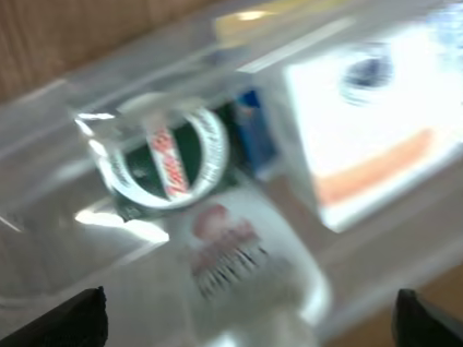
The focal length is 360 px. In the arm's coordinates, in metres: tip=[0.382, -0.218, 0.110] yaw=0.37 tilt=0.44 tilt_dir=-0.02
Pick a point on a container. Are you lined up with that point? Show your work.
Container: at (19, 238)
Where the gripper would land: (173, 152)
Error right in the image ≈ -0.082 m
Error up in the image ≈ -0.051 m
Image right, in the arm's axes = (cos(yaw), sin(yaw)) = (cos(0.37), sin(0.37)) = (0.932, 0.362)
Image up, in the arm's axes = (-sin(yaw), cos(yaw)) = (-0.362, 0.932)
Move = error right × image right + error up × image up = -0.082 × (0.932, 0.362) + (-0.051) × (-0.362, 0.932) = (-0.058, -0.077) m
New position = tip + move = (0.382, -0.218) + (-0.058, -0.077) = (0.324, -0.295) m
Length of the move = √((-0.058)² + (-0.077)²) = 0.096 m
Lined up (within 0.02 m)? 0.096 ≥ 0.02, so no
